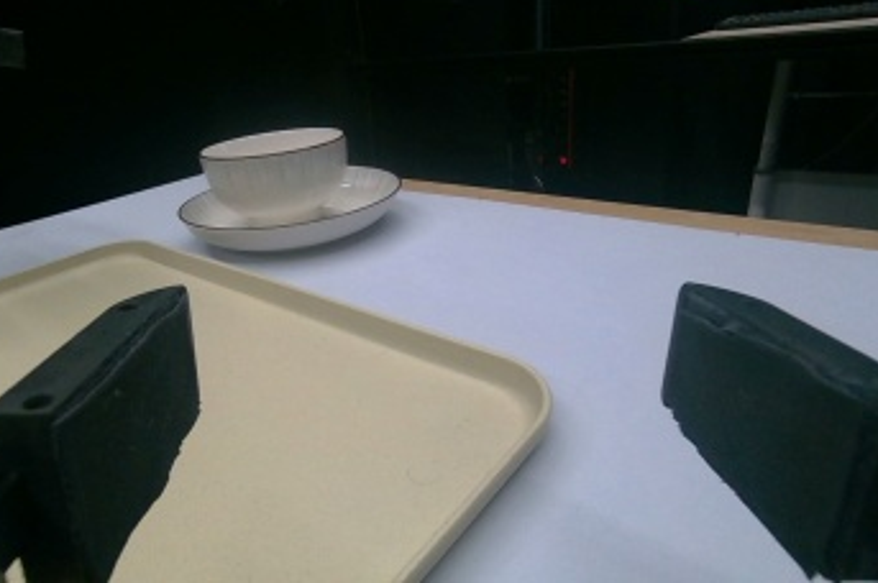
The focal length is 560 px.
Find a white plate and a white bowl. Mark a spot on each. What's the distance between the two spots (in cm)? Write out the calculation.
White plate: at (280, 236), depth ≈ 38.3 cm
White bowl: at (275, 170), depth ≈ 39.8 cm
Difference in the image plane ≈ 4.9 cm
Depth difference = 39.8 - 38.3 = 1.5 cm
Straight-line distance = √(difference in the image plane² + depth difference²) = √(4.9² + 1.5²) = 5.1 cm
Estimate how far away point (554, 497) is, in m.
0.180
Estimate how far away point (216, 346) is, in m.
0.289
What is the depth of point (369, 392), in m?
0.237
